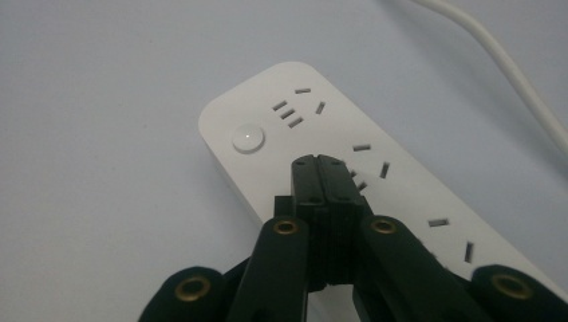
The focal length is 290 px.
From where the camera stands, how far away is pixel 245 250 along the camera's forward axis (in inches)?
5.60

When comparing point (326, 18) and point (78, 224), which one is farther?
point (326, 18)

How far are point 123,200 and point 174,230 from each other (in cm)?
3.6

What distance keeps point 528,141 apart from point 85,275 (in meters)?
0.244

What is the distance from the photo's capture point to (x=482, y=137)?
0.540 feet

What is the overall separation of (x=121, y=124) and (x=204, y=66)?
0.067m

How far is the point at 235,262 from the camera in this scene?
14.0cm

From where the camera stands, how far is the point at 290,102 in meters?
0.147

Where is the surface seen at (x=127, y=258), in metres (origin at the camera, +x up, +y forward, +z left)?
(-0.048, 0.143, 0.077)

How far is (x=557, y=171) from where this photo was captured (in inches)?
6.00

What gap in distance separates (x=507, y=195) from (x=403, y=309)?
0.445 feet

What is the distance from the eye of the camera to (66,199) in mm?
161

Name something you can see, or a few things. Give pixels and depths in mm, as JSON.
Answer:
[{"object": "power strip", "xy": [348, 146], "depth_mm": 132}]

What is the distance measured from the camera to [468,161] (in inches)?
6.23

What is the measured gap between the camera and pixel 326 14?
0.738 ft

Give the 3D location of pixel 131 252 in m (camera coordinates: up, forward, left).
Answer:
(-0.046, 0.145, 0.076)

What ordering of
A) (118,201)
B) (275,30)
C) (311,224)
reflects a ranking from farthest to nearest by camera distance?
(275,30) → (118,201) → (311,224)

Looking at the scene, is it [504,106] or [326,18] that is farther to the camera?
[326,18]
